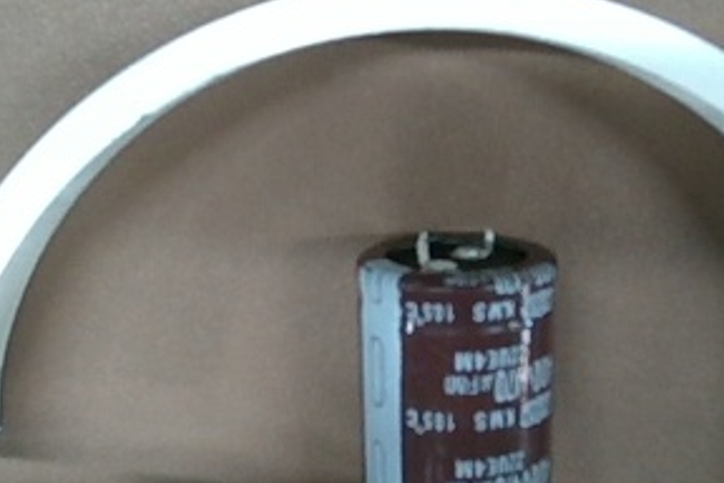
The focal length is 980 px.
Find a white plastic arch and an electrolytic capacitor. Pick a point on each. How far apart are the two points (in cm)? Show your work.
White plastic arch: pixel (441, 26), depth: about 13.1 cm
Electrolytic capacitor: pixel (461, 406), depth: about 13.9 cm
Difference across the image: about 5.3 cm
Depth difference = 13.9 - 13.1 = 0.8 cm
Distance = sqrt(difference across the image^2 + depth difference^2) = sqrt(5.3^2 + 0.8^2) = 5.4 cm
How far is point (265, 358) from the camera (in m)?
0.167
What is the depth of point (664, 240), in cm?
16.2
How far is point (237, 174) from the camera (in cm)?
16.0
